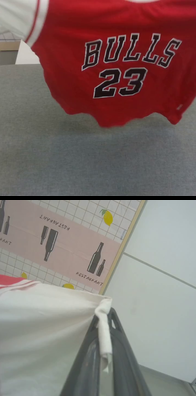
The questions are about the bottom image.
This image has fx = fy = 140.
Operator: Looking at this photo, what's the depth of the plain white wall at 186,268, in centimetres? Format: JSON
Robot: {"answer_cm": 91.9}
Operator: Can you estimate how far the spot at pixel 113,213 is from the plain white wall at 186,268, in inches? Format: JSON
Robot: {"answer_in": 24.4}
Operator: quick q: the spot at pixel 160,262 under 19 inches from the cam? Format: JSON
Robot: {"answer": false}
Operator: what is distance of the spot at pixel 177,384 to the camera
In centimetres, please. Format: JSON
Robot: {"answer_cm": 123.5}
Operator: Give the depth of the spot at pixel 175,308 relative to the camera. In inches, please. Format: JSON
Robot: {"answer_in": 39.9}
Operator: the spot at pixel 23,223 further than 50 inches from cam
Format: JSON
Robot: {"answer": false}
